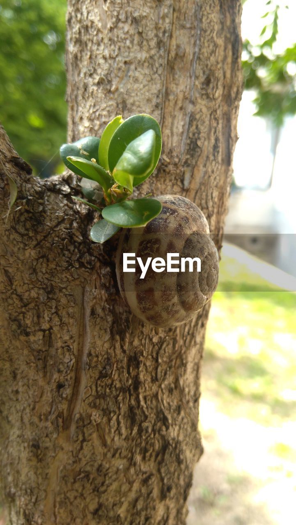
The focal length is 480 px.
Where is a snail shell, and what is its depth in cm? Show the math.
Position in the image: (166, 285)
Opposite edges: (157, 326), (182, 197)
Size in pixels = sqrt((182 - 157)^2 + (326 - 197)^2) = 131 px
Actual size: about 3.4 cm
Depth = focal length * actual size / size in pixels = 480 * 3.4 / 131 = 12.5 cm
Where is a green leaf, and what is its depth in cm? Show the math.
Position in the image: (130, 136)
Opposite edges: (111, 172), (146, 115)
Size in pixels = sqrt((146 - 111)^2 + (172 - 115)^2) = 67 px
Actual size: about 1.6 cm
Depth = focal length * actual size / size in pixels = 480 * 1.6 / 67 = 11.5 cm
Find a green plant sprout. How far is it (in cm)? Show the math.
Position in the image: (116, 172)
Opposite edges: (106, 240), (121, 116)
Size in pixels = sqrt((121 - 106)^2 + (240 - 116)^2) = 125 px
Actual size: about 3.0 cm
Depth = focal length * actual size / size in pixels = 480 * 3.0 / 125 = 11.5 cm
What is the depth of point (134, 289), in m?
0.123
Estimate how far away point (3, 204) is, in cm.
12.4
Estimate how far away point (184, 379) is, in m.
0.160
